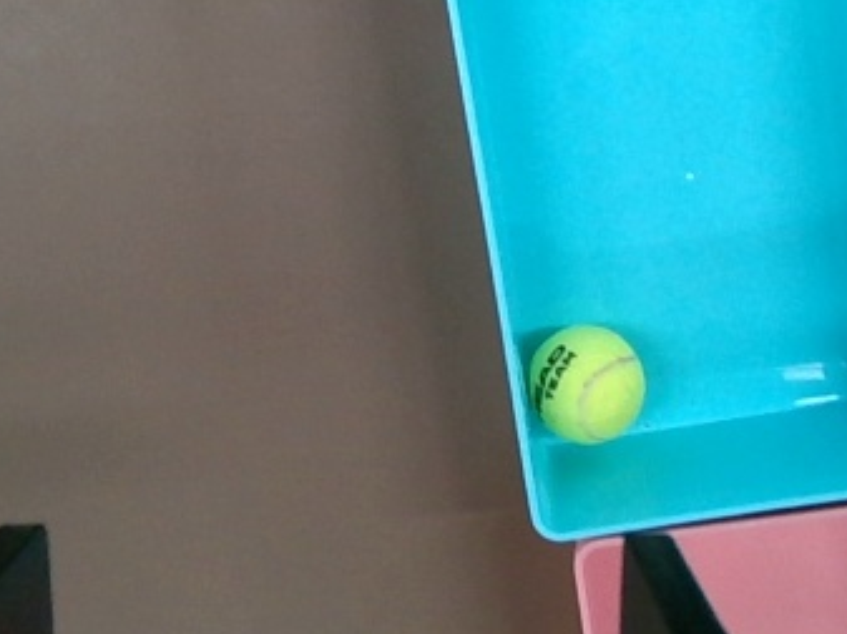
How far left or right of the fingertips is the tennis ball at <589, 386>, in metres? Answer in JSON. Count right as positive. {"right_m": 0.113}
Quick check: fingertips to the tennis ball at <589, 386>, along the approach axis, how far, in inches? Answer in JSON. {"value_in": 14.1}
